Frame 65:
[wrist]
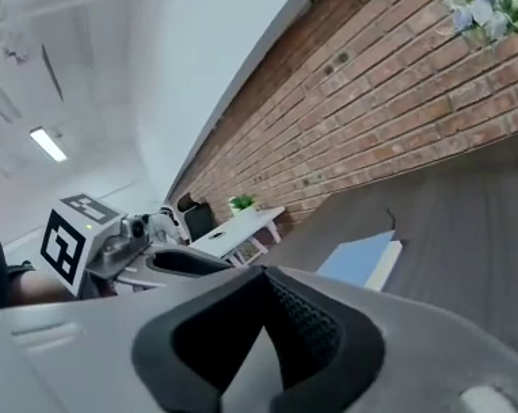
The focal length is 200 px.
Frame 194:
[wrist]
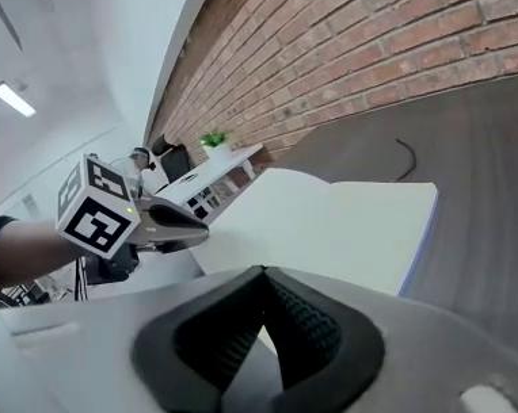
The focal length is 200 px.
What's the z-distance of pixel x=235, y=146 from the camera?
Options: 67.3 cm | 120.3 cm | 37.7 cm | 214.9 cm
120.3 cm
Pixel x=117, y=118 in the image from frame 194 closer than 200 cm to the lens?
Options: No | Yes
No
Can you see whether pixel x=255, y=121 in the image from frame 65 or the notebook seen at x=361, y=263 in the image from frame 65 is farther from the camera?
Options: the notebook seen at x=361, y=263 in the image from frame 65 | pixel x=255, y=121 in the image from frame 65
pixel x=255, y=121 in the image from frame 65
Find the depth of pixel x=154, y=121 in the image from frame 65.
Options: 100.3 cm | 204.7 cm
204.7 cm
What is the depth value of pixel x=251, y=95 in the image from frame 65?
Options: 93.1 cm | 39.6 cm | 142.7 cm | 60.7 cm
93.1 cm
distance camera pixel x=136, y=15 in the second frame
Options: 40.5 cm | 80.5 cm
80.5 cm
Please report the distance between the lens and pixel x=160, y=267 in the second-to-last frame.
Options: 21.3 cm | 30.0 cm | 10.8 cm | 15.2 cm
21.3 cm
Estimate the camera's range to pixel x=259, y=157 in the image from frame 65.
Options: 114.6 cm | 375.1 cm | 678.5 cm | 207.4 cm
114.6 cm
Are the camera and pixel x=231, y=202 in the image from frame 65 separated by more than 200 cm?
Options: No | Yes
No
